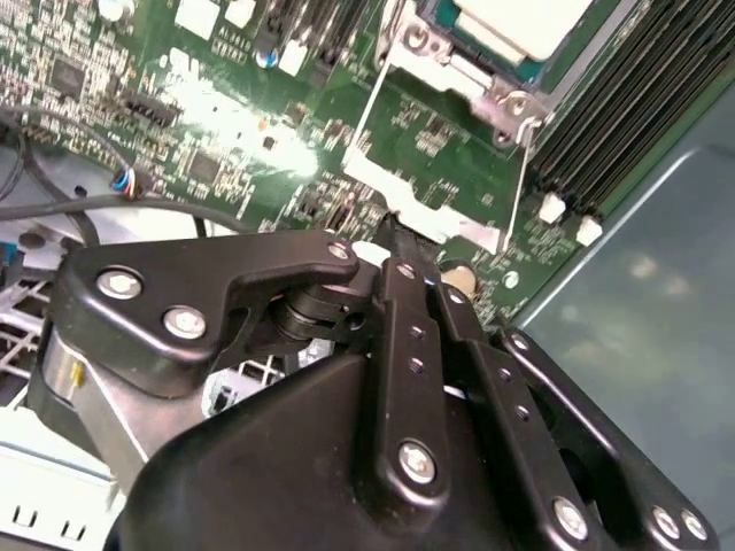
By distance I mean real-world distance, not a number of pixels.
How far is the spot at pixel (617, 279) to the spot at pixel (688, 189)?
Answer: Roughly 4 cm.
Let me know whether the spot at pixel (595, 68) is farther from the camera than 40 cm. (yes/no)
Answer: no
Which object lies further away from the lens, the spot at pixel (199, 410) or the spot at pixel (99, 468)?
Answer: The spot at pixel (99, 468) is the farther one.
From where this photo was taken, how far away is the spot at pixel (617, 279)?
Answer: Roughly 18 cm from the viewpoint.
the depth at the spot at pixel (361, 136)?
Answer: Close to 18 cm.
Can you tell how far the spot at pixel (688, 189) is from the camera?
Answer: It's about 17 cm away.
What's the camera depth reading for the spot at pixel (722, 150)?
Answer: That's 17 cm.
